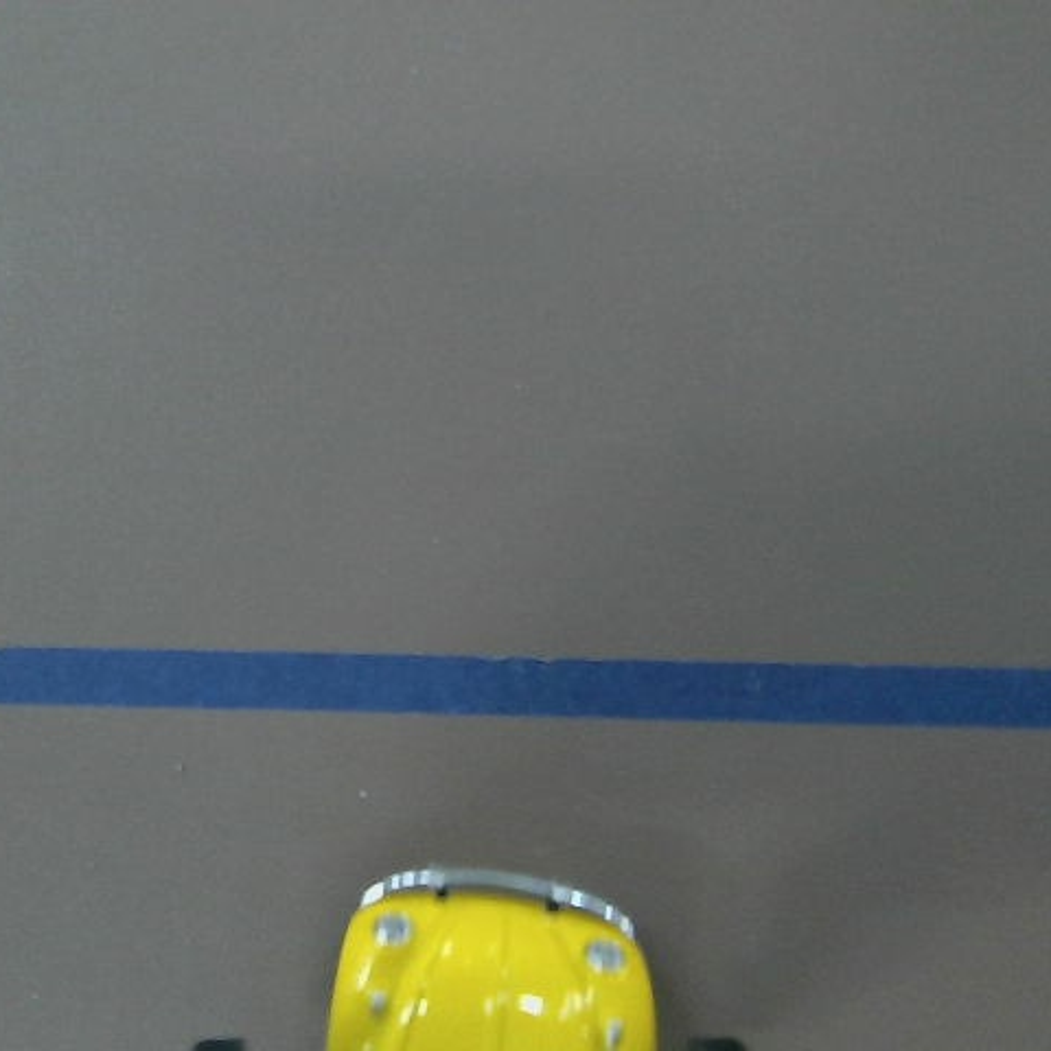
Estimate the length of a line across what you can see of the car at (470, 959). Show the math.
Actual size ≈ 4.5 cm
Edges: (340, 959), (644, 959)
Size in the image = 644 - 340 = 304 px
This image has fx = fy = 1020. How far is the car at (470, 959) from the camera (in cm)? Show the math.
Depth = focal length × actual size / size in the image = 1020 × 4.5 / 304 = 15.1 cm
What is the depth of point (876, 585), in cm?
17.1
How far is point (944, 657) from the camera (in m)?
0.17
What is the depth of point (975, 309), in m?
0.18
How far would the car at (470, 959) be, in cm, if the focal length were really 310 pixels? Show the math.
Depth = focal length × actual size / size in the image = 310 × 4.5 / 304 = 4.6 cm
